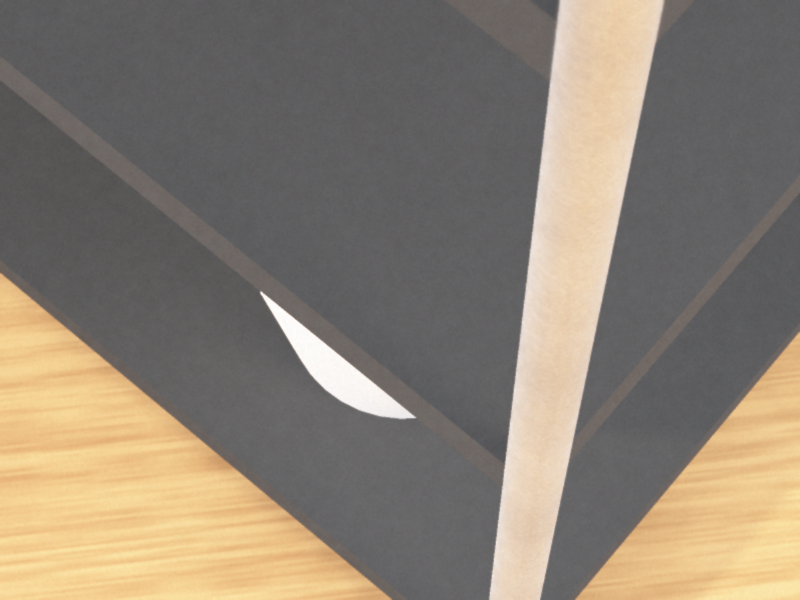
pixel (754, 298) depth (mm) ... 639
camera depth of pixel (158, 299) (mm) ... 640
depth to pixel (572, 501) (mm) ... 623
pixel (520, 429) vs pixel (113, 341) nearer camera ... pixel (520, 429)
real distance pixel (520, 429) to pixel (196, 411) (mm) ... 248
